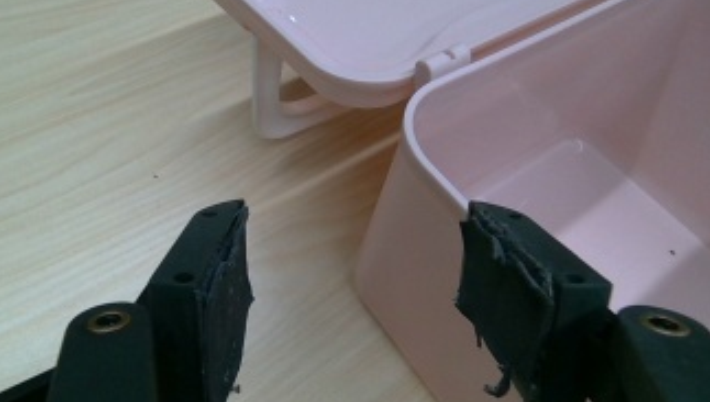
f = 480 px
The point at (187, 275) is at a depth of 74 mm.
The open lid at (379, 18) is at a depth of 235 mm.
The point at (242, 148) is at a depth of 295 mm.
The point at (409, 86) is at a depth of 176 mm.
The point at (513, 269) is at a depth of 86 mm.
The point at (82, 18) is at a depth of 332 mm.
